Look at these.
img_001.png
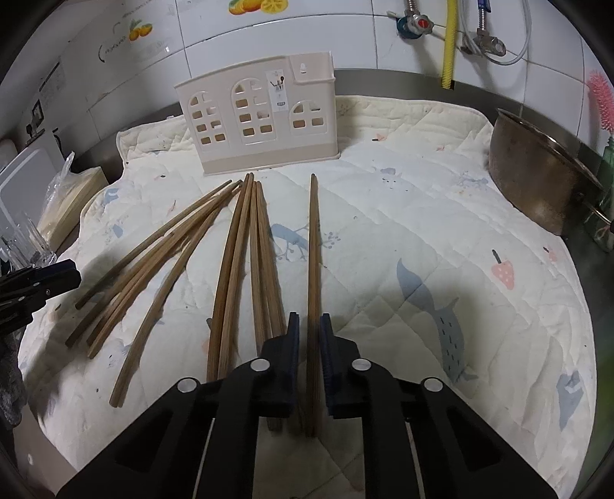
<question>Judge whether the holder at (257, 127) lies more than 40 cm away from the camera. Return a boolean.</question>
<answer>false</answer>
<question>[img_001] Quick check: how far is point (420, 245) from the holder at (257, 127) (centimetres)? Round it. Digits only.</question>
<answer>22</answer>
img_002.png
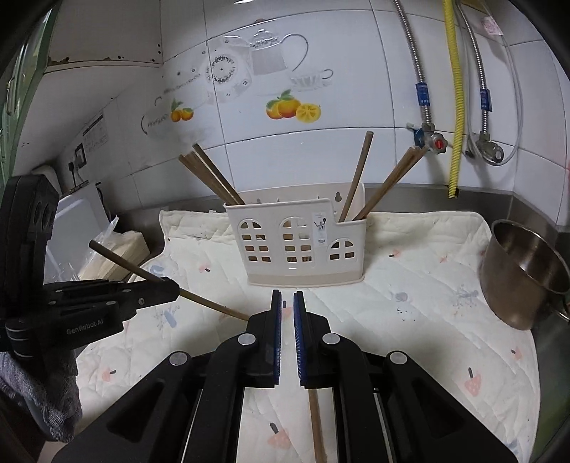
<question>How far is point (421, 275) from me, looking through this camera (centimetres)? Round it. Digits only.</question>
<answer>31</answer>
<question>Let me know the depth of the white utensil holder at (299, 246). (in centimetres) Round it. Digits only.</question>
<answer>30</answer>
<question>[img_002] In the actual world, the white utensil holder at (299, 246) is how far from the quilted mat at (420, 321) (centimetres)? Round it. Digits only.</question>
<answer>20</answer>
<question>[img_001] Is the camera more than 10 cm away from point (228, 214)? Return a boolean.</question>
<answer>true</answer>
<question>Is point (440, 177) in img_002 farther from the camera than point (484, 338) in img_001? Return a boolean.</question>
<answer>true</answer>
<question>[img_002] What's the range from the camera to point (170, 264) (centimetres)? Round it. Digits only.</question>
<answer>44</answer>
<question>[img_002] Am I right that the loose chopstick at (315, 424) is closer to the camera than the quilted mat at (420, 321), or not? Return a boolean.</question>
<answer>true</answer>
